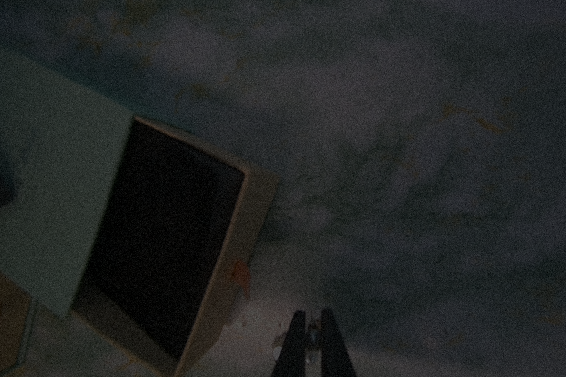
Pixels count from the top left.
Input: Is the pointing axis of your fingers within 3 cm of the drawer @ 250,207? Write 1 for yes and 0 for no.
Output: 0
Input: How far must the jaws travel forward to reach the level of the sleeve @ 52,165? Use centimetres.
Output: The sleeve @ 52,165: 2.8 cm.
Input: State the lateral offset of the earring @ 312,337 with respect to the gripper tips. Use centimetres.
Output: It's 0.2 cm right.
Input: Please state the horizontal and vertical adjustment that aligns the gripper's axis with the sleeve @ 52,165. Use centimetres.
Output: Jog 11.1 cm left and 5.6 cm up.
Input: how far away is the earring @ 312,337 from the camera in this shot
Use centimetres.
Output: That's 7.9 cm.
